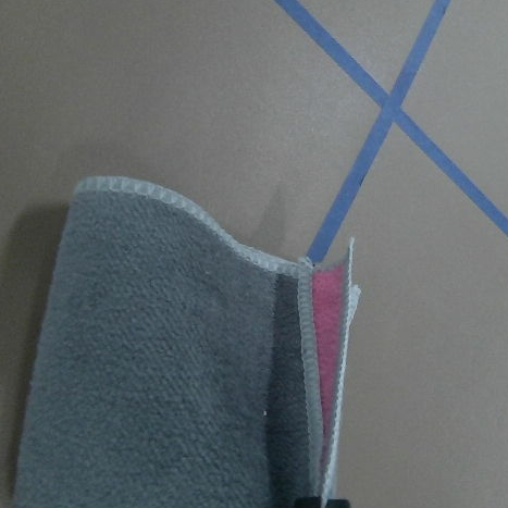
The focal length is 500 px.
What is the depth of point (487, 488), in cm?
31.1
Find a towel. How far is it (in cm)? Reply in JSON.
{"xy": [174, 395], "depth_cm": 18.2}
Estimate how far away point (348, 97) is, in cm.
27.0
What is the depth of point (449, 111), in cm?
31.0
